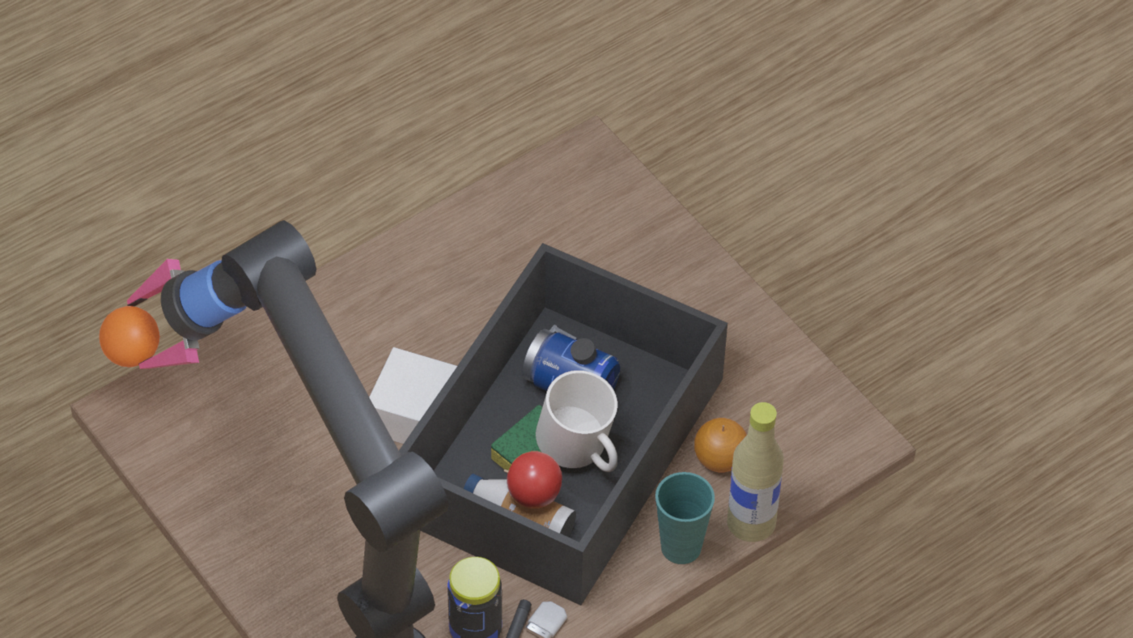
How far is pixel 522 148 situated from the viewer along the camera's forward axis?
5219 millimetres

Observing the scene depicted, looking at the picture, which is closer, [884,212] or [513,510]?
[513,510]

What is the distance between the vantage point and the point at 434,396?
3.83 metres

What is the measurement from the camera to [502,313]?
3.83 meters

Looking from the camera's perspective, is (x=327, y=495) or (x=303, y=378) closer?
(x=303, y=378)

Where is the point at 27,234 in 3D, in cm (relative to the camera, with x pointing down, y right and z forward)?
(-13.9, -88.3, 509.7)

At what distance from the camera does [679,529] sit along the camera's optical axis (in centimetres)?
368.2

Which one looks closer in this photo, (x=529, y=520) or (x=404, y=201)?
(x=529, y=520)

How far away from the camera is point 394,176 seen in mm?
5179

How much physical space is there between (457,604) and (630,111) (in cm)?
180.9

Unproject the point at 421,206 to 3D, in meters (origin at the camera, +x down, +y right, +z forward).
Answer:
(-0.187, -0.240, 5.143)

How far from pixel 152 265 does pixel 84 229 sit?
138 mm

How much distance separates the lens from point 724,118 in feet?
17.27

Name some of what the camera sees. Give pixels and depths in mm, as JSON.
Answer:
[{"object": "mug", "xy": [578, 421], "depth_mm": 3837}, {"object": "cup", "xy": [683, 515], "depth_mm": 3761}]

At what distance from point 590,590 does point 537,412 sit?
24.8 centimetres

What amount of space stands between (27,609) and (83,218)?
751mm

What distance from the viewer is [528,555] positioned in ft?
12.13

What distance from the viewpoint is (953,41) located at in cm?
537.5
